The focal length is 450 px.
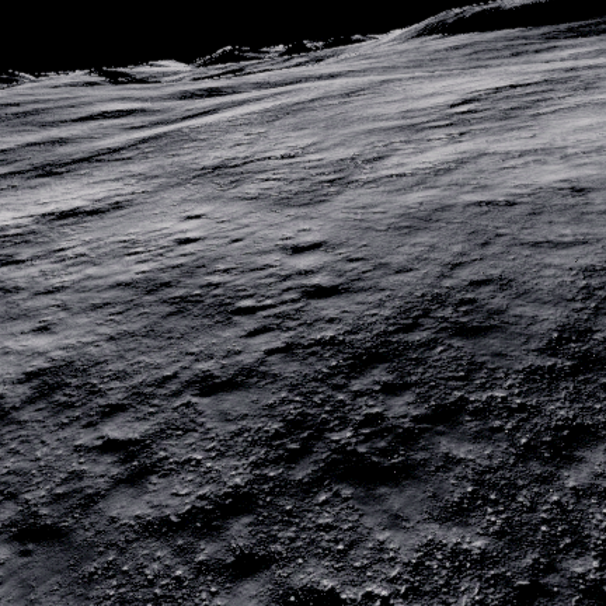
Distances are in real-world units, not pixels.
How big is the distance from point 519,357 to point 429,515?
156 inches

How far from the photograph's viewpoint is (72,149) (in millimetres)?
47579

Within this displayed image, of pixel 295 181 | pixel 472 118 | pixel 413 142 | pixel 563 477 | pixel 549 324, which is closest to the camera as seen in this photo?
pixel 563 477

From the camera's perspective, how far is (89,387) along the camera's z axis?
35.7 ft

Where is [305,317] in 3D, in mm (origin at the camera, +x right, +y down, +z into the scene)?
(73, 398, 11668)

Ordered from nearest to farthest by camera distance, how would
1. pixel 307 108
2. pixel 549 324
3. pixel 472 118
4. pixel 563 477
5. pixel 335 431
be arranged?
pixel 563 477, pixel 335 431, pixel 549 324, pixel 472 118, pixel 307 108

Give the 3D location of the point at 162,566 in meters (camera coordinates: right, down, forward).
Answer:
(-2.18, 4.09, 6.85)

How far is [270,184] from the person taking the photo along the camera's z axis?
74.6 feet

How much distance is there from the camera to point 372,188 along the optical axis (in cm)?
1873

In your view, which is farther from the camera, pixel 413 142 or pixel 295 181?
pixel 413 142

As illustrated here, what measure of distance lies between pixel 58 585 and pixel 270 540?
3342 millimetres

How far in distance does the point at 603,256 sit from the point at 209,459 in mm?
10465

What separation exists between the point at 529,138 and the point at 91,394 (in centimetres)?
2046

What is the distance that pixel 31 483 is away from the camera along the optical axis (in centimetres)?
871

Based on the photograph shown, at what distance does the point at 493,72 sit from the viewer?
4632cm

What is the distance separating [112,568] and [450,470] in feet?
18.4

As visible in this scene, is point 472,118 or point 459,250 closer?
point 459,250

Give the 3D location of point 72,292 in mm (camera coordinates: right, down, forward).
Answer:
(-8026, -335, 16102)

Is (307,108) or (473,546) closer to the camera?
(473,546)

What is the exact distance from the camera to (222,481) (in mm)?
7895

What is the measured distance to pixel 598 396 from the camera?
7.72m

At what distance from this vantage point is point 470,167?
18300 millimetres

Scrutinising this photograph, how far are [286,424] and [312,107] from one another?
3964cm
